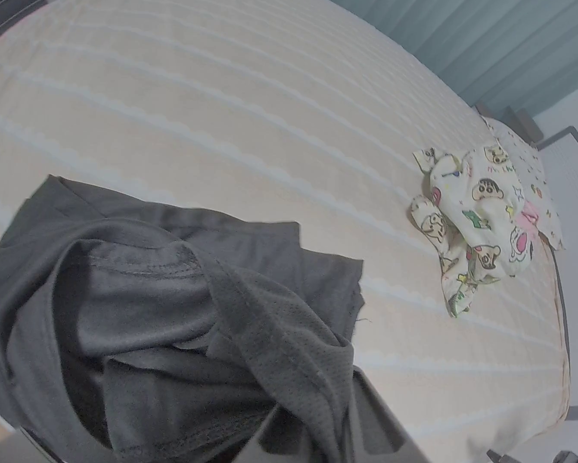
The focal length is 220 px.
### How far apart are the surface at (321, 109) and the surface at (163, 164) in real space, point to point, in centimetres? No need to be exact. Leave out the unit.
23

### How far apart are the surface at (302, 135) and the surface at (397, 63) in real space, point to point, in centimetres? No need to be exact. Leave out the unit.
64

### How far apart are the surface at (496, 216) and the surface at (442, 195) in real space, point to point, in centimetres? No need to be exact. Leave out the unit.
9

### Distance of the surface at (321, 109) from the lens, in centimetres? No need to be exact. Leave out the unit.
31

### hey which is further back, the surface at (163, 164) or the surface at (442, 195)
surface at (442, 195)

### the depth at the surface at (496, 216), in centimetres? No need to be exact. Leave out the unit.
23

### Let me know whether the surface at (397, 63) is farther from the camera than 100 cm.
no

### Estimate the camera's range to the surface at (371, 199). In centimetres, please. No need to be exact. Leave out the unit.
27

